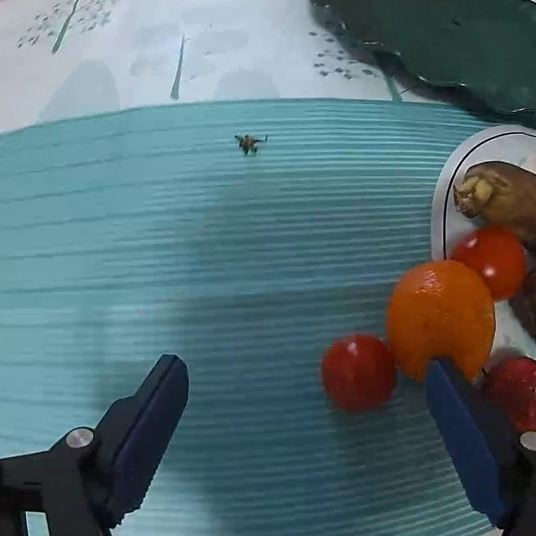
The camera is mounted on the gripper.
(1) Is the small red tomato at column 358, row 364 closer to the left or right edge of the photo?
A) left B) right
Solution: B)
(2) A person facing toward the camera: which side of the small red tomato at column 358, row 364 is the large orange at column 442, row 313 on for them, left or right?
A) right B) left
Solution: B)
